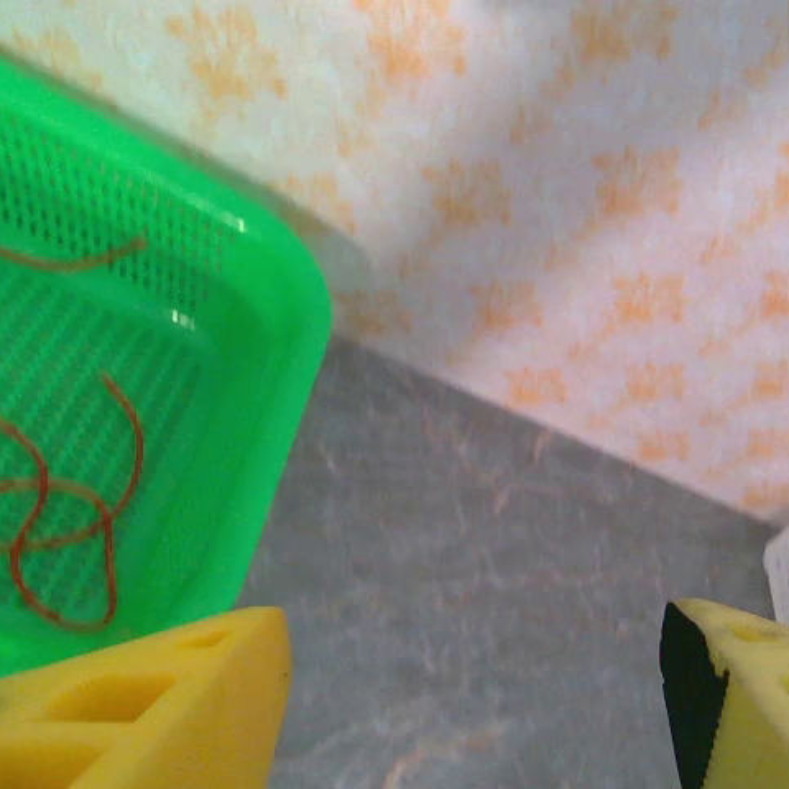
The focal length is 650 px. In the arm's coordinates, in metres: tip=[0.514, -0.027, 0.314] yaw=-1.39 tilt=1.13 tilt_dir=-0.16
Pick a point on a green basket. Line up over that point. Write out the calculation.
Green basket: pixel (206, 324)
Going straight down, the gripper lands at: (115, 752)
Offset right in the picture ≈ -0.014 m, after correcting for the viewing angle (in raw pixels, the point is right of the landing spot)
Offset up in the picture ≈ 0.236 m
Picture right, in the arm's axes = (cos(yaw), sin(yaw)) = (cos(-1.39), sin(-1.39)) = (0.180, -0.984)
Picture up, in the arm's axes = (-sin(yaw), cos(yaw)) = (0.984, 0.180)
Move = offset right · picture right + offset up · picture up = -0.014 · (0.180, -0.984) + 0.236 · (0.984, 0.180) = (0.230, 0.056) m
Goal = tip + move = (0.514, -0.027) + (0.230, 0.056) = (0.744, 0.029) m
Length of the move = √(0.230² + 0.056²) = 0.237 m
Lined up to begin with (within 0.02 m)? 0.237 ≥ 0.02, so no
